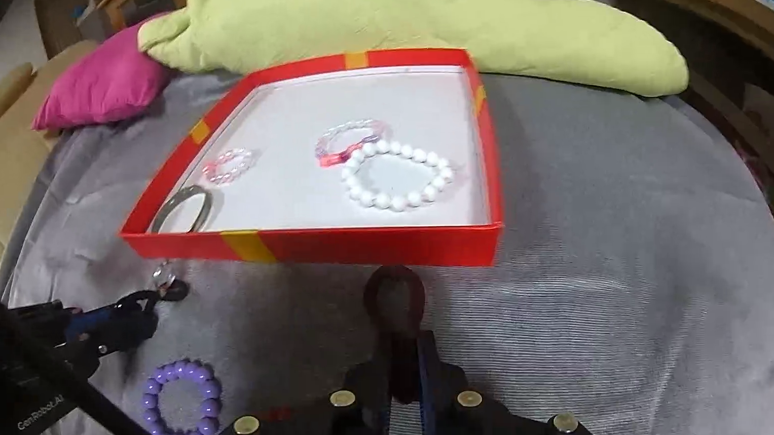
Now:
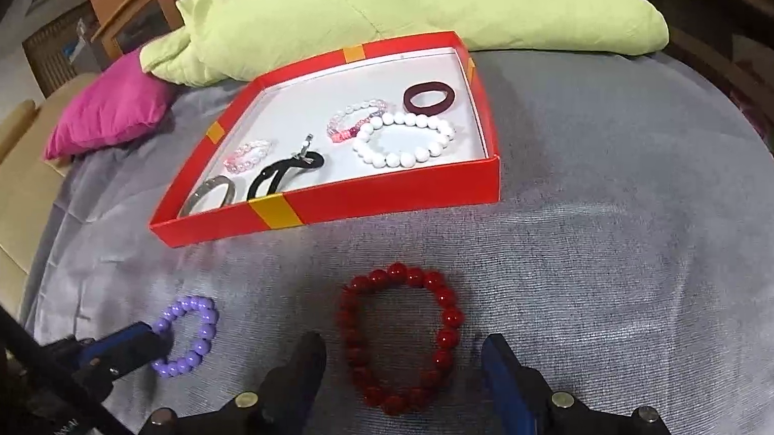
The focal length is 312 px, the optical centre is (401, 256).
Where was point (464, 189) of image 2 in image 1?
[457, 253]
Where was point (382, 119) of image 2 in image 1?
[376, 146]
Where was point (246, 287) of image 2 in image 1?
[215, 325]
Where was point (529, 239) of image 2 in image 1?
[520, 316]
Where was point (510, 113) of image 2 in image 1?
[516, 155]
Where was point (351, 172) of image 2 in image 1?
[335, 206]
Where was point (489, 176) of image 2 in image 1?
[486, 242]
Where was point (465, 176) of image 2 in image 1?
[461, 238]
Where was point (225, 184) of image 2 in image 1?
[202, 195]
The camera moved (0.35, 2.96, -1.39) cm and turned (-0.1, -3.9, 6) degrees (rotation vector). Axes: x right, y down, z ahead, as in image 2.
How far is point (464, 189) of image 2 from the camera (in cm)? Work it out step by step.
Same point in image 1: (457, 253)
Lens distortion: small
Corrected for the turn = (457, 253) rotated by (0.1, 3.9, -6) degrees = (479, 245)
Disparity in y = 245 - 189 = 56 px
Pixels from centre = 245 - 256 = -11 px
Depth = (focal length * move down - pixels from centre * move ahead) / disparity = (312 * 2.96 - (-11) * (-1.39)) / 56 = (923.52 - 15.29) / 56 = 908.23 / 56 = 16.2 cm
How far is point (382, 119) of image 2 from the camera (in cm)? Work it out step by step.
Same point in image 1: (376, 146)
Lens distortion: too large to triangulate
Depth by eye ≈ 22.0 cm
